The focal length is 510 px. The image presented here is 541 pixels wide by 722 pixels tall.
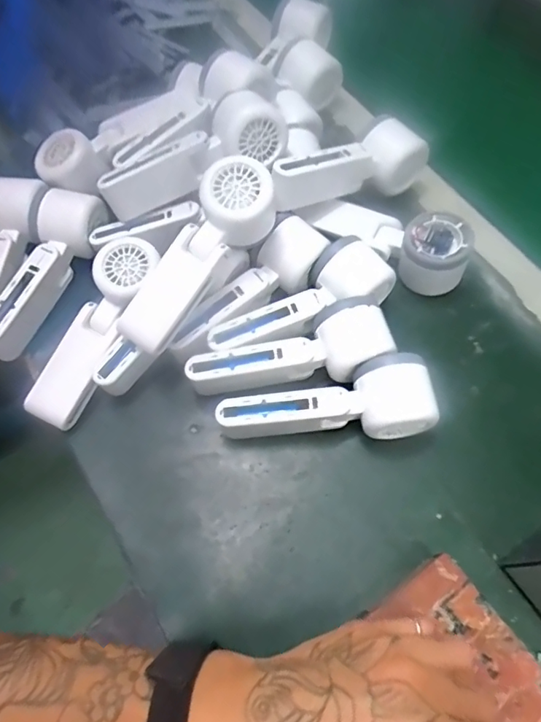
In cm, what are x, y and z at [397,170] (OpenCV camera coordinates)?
(11.8, -17.7, 47.1)

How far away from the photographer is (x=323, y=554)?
0.377 meters

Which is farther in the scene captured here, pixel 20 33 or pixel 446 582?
pixel 20 33

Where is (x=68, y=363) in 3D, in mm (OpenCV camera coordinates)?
(-166, 2, 415)

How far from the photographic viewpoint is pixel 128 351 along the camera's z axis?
412mm

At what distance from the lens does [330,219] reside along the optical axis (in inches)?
18.26

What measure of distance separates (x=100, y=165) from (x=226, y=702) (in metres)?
0.424

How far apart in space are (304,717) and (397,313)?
12.65 inches

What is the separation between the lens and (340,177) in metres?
0.454

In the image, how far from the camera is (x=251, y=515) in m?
0.392

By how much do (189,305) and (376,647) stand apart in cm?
26.1

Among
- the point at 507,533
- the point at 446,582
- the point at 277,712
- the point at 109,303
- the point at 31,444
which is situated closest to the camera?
the point at 277,712

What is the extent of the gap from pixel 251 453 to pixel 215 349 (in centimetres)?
9.1

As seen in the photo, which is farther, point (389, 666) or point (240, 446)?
point (240, 446)

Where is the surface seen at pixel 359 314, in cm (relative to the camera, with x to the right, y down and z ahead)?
(7.0, -3.7, 40.1)

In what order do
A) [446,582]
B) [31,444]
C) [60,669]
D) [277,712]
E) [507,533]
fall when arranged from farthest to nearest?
[31,444] → [507,533] → [446,582] → [60,669] → [277,712]

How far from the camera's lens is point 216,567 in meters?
0.374

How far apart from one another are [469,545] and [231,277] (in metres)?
0.280

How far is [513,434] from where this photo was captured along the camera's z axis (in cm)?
41.3

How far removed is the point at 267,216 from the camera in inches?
15.92

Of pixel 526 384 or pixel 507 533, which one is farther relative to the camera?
pixel 526 384

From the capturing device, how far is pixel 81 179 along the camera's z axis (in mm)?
460

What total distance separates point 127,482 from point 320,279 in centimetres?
22.7
